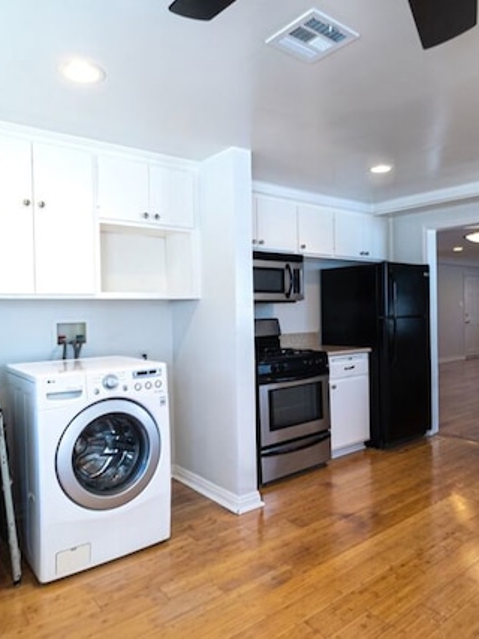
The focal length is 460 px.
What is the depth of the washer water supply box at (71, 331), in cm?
303.5
